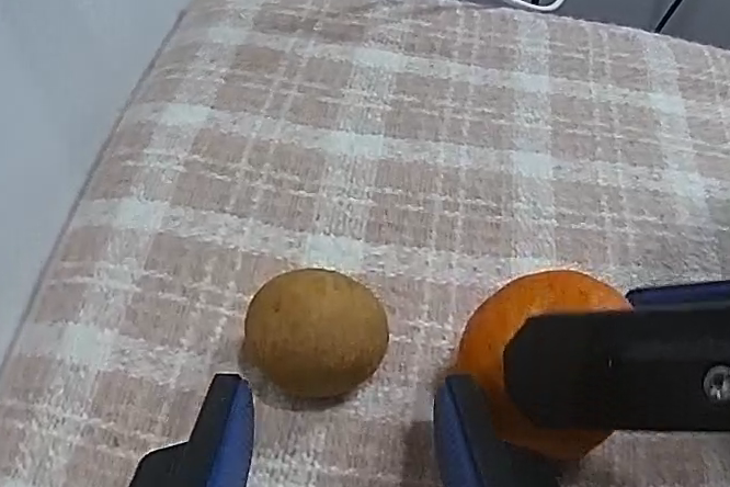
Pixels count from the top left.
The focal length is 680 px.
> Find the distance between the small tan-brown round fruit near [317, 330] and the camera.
Close to 12.5 centimetres.
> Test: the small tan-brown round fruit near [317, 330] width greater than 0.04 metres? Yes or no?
No.
